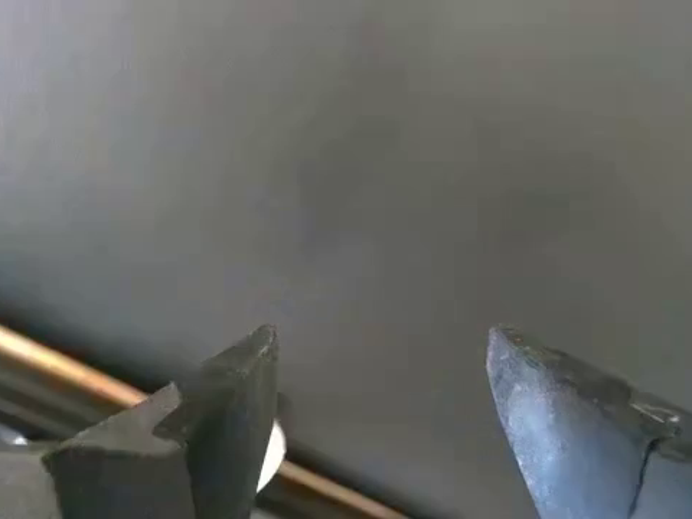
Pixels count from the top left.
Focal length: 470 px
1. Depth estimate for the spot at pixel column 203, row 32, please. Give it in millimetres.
About 116 millimetres from the camera.
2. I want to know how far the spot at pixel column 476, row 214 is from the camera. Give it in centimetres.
13.3 centimetres from the camera.
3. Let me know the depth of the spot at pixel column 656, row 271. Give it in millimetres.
139 millimetres from the camera.
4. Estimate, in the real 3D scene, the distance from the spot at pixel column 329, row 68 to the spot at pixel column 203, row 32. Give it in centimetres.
Best guess: 3.2 centimetres.
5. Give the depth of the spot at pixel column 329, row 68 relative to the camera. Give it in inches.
4.7 inches from the camera.
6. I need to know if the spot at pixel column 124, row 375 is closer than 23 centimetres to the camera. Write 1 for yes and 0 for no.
1
